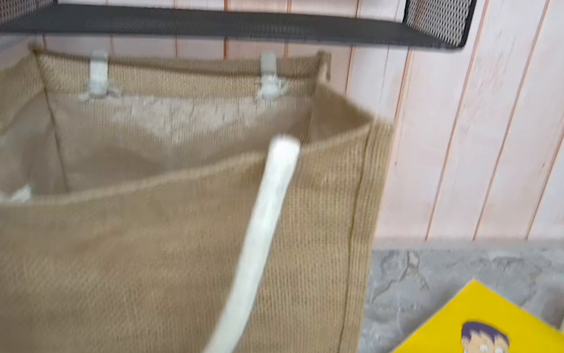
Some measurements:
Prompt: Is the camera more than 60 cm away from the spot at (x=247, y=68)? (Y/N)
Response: N

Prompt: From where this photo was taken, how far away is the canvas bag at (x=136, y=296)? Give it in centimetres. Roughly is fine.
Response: 19 cm

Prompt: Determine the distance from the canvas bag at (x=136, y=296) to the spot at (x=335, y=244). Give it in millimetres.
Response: 102 mm

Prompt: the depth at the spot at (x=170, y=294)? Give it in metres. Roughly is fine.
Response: 0.19 m

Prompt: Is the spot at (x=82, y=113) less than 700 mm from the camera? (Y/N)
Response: Y

